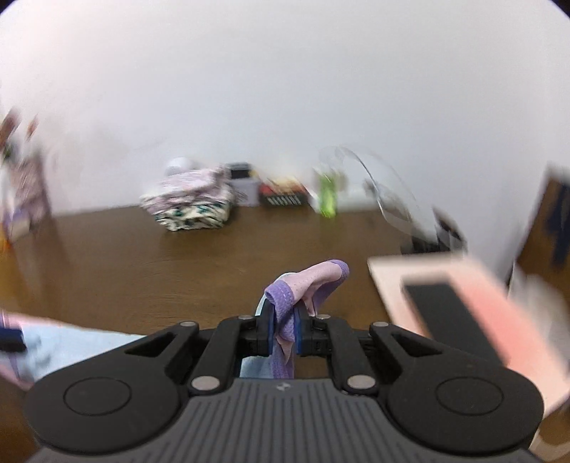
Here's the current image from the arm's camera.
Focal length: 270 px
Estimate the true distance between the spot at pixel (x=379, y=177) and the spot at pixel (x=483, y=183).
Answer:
Around 35.5cm
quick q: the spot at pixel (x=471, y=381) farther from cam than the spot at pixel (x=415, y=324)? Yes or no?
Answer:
No
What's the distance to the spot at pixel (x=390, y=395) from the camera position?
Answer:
Around 4.9cm
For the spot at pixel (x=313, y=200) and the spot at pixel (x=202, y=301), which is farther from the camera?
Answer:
The spot at pixel (x=313, y=200)
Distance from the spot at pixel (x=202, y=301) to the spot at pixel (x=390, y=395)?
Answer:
Around 30.2cm
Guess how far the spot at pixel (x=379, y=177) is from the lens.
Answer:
Around 65.9cm
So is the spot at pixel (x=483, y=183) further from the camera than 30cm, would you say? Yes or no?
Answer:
Yes
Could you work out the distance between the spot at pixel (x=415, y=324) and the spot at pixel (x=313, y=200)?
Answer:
Around 41.0cm
